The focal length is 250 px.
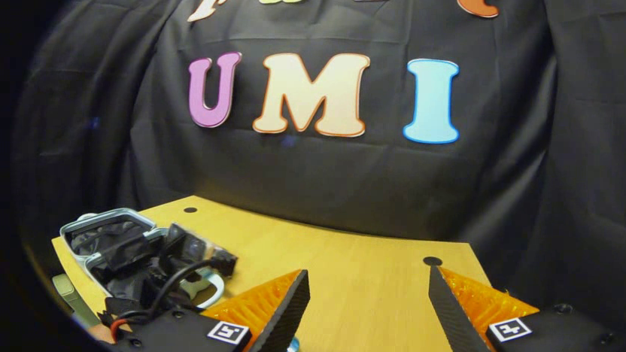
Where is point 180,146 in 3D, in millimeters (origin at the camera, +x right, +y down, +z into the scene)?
(-584, -132, 927)

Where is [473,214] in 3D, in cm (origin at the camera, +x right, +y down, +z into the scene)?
(56.9, 17.0, 72.1)

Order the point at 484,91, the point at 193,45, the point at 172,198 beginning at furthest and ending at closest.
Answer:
the point at 172,198
the point at 193,45
the point at 484,91

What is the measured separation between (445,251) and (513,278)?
50.3 cm

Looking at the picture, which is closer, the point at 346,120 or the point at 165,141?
the point at 346,120

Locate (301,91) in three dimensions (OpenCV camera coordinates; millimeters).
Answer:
(-49, -315, 762)

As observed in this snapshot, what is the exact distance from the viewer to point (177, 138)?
923 mm

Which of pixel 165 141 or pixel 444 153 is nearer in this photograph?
pixel 444 153

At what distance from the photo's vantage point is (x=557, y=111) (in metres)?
0.509

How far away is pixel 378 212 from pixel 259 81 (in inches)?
25.95

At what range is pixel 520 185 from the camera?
645 mm

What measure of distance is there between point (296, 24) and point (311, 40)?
0.108 meters

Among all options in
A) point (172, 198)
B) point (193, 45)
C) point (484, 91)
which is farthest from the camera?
point (172, 198)

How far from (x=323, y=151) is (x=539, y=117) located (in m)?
0.808

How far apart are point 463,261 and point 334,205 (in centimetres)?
46.2

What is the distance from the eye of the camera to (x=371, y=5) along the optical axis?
26.12 inches

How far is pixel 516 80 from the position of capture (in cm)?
54.9

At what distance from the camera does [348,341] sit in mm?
335

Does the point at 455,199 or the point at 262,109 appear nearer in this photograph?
the point at 455,199

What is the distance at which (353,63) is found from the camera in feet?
2.344

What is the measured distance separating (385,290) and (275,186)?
1.741ft

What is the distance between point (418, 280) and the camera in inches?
19.89

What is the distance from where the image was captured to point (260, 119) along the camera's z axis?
0.806 metres
